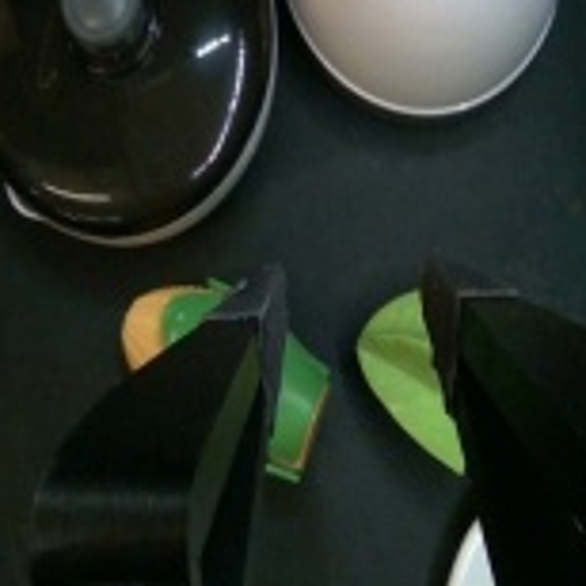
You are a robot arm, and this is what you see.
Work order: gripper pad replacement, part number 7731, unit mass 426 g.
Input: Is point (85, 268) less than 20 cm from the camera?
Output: No.
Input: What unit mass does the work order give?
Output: 426 g
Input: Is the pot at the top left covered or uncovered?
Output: Covered with its lid
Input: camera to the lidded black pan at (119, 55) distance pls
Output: The lidded black pan at (119, 55) sits about 20.5 cm away.
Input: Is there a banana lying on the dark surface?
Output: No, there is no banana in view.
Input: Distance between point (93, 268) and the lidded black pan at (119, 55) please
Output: Just about 7.4 cm.
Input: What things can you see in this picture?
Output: There is a pot with a shiny dark lid, part of a pale rounded item, a green and orange object, a green leaf-shaped object, part of a white item and two black gripper fingers.
